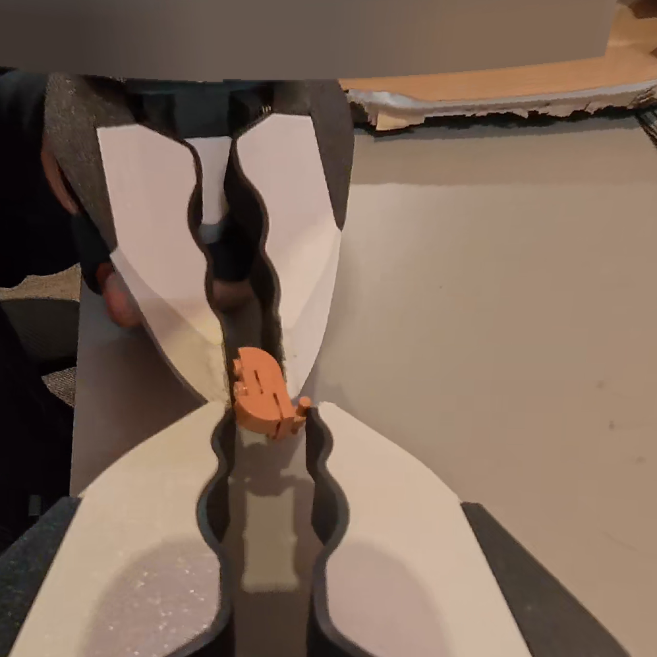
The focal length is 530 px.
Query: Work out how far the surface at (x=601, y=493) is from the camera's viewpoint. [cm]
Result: 19.9 centimeters.
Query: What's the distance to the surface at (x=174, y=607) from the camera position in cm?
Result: 6.5 centimeters.
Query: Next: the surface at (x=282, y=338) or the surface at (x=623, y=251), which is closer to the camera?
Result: The surface at (x=282, y=338).
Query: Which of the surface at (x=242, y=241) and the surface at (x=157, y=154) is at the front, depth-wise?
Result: The surface at (x=157, y=154).
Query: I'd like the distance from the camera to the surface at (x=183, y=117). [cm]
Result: 18.7 centimeters.
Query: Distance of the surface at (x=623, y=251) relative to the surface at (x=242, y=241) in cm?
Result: 18.2 centimeters.
